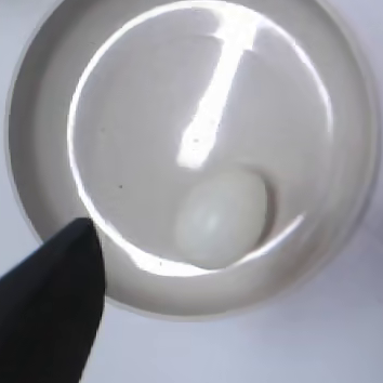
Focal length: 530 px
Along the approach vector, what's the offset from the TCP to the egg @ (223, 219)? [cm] 14.1 cm
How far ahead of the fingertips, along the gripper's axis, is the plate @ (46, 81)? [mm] 219 mm
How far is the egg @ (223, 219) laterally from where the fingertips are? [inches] 0.6 in left
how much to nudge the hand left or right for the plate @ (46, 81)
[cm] 12.6 cm left
